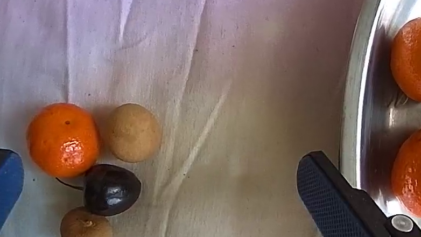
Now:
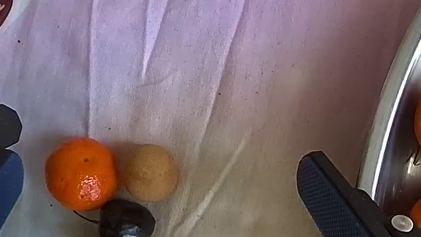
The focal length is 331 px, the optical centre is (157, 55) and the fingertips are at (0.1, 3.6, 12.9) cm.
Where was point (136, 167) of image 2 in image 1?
[118, 124]
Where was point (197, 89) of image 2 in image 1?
[175, 47]
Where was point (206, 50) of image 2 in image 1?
[181, 10]
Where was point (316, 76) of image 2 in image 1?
[289, 27]
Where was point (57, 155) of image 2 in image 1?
[38, 120]
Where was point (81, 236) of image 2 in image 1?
[66, 207]
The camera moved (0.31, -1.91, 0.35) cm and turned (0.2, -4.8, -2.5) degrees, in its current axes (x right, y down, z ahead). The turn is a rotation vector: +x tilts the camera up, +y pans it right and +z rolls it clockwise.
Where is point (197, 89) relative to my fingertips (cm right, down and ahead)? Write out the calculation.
In image 1: (175, 47)
Lens distortion: small
Without the rotation = (175, 47) rotated by (-0.2, 4.8, 2.5) degrees = (203, 50)
Parallax in y = 50 - 89 = -39 px
Pixels from centre = 50 - 55 = -5 px
Depth = (focal length · move down - pixels from centre · move ahead) / parallax = (331 · (-1.91) - (-5) · 0.35) / (-39) = (-632.21 - (-1.75)) / (-39) = -630.46 / (-39) = 16.2 cm
Right of the camera = (x - centre x) · depth / focal length = (197 - 157) · 16.2 / 331 = 2.0 cm
Down from the camera = (y - centre y) · depth / focal length = (89 - 55) · 16.2 / 331 = 1.7 cm
From the fingertips = (right, down, depth) - fingertips = (2.0, 1.7, 16.2) - (0.1, 3.6, 12.9) = (1.9, -1.9, 3.3) cm
Between the fingers? no
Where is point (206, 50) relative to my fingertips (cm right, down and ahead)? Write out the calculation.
In image 1: (181, 10)
Lens distortion: small
Without the rotation = (181, 10) rotated by (-0.2, 4.8, 2.5) degrees = (211, 12)
Parallax in y = 12 - 50 = -38 px
Pixels from centre = 12 - 55 = -43 px
Depth = (focal length · move down - pixels from centre · move ahead) / parallax = (331 · (-1.91) - (-43) · 0.35) / (-38) = (-632.21 - (-15.05)) / (-38) = -617.16 / (-38) = 16.2 cm
Right of the camera = (x - centre x) · depth / focal length = (206 - 157) · 16.2 / 331 = 2.4 cm
Down from the camera = (y - centre y) · depth / focal length = (50 - 55) · 16.2 / 331 = -0.2 cm
From the fingertips = (right, down, depth) - fingertips = (2.4, -0.2, 16.2) - (0.1, 3.6, 12.9) = (2.3, -3.8, 3.3) cm
Between the fingers? no
